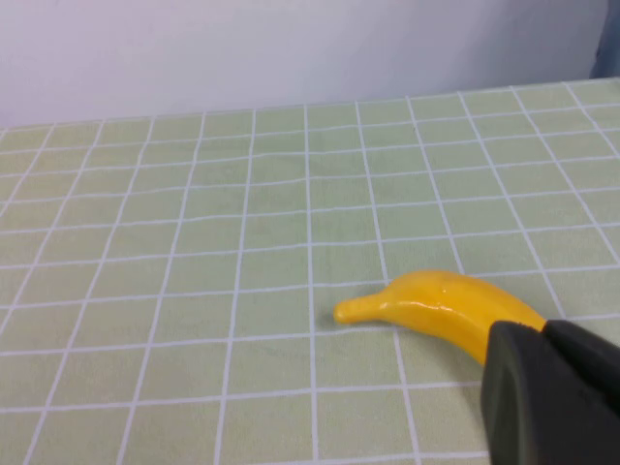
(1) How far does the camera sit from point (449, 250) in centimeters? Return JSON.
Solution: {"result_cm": 39.5}
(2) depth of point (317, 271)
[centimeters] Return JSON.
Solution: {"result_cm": 39.2}
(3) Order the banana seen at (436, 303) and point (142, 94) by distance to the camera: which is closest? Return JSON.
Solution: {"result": "banana seen at (436, 303)"}
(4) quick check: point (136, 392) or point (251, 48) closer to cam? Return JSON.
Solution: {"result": "point (136, 392)"}
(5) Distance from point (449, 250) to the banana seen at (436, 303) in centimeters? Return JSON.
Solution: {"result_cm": 8.8}
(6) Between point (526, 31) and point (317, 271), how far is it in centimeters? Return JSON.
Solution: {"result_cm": 38.2}
